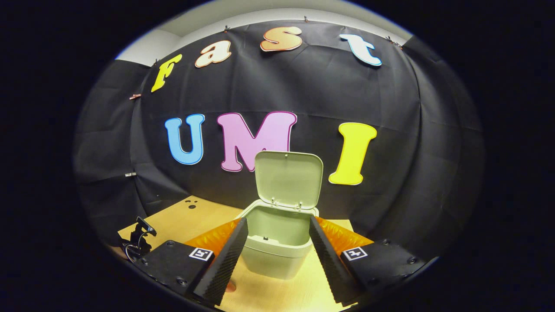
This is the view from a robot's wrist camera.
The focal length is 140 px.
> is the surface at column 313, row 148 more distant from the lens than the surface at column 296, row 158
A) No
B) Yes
B
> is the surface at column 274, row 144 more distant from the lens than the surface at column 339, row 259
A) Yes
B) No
A
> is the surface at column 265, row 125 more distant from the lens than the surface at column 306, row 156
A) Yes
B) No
A
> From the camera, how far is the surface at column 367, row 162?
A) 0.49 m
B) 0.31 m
A
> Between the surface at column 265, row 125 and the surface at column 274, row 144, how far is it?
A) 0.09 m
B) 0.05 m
A
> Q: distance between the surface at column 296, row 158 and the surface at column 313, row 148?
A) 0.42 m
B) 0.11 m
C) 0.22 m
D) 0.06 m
C
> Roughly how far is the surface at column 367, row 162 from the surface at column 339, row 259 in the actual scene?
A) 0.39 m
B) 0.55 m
B
